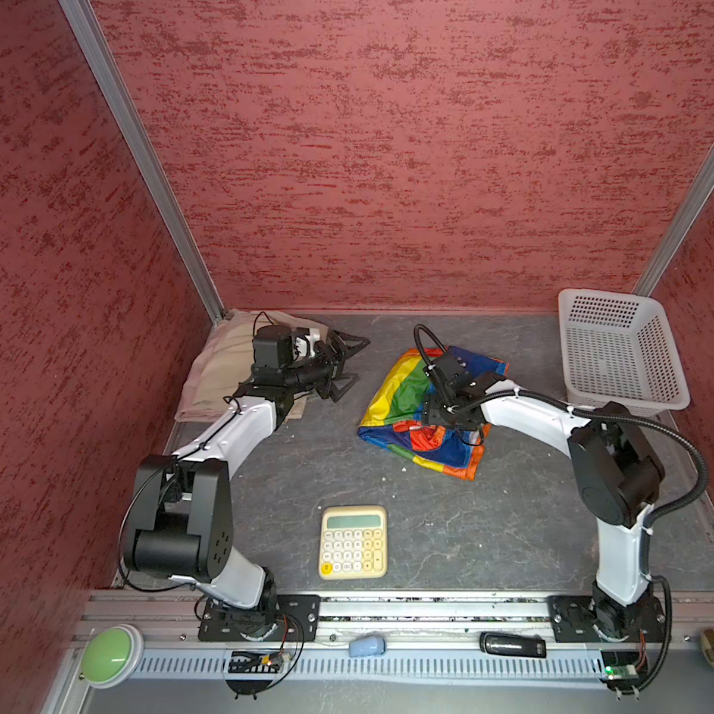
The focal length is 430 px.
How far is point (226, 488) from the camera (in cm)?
48.0
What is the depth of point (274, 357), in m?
0.698
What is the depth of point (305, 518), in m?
0.868
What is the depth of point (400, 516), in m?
0.873
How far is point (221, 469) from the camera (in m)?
0.468
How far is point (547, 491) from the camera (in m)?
0.913
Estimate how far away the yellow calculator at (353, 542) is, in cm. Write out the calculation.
Opposite edges: (319, 542), (387, 542)
Physical size ≈ 12.9 cm
Size in the image = 387 − 319 = 68 px
Distance = focal length × physical size ÷ size in the image = 430 × 12.9 ÷ 68 = 81.6 cm
